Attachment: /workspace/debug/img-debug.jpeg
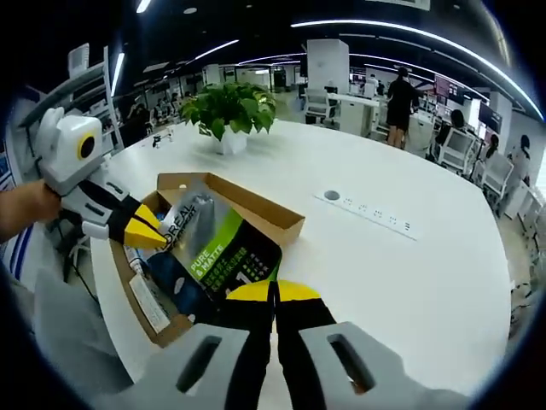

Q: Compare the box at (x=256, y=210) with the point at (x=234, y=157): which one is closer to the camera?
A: the box at (x=256, y=210)
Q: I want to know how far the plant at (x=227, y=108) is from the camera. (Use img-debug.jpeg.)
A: approx. 545 millimeters
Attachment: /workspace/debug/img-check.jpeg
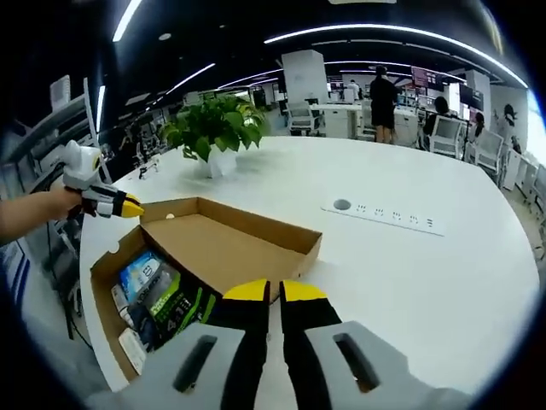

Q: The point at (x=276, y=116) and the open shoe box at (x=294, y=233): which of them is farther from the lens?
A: the point at (x=276, y=116)
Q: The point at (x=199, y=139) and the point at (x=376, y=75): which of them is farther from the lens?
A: the point at (x=376, y=75)
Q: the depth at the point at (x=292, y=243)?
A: approx. 279 millimeters
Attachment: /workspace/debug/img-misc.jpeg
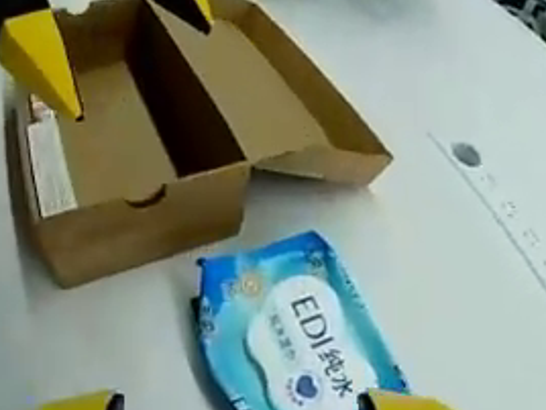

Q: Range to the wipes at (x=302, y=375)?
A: approx. 262 millimeters
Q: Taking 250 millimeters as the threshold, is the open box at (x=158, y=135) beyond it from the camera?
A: yes
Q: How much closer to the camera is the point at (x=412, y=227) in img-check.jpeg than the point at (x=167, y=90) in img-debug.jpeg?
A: 4386 millimeters
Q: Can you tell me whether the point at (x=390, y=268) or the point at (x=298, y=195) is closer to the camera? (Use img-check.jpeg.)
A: the point at (x=390, y=268)
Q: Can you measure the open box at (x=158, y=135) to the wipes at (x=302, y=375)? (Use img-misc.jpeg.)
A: approx. 275 millimeters
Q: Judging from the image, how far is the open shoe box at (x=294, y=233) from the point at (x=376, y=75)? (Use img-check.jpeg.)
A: approx. 2735 millimeters
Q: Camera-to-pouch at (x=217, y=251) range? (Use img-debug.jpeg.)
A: approx. 152 millimeters
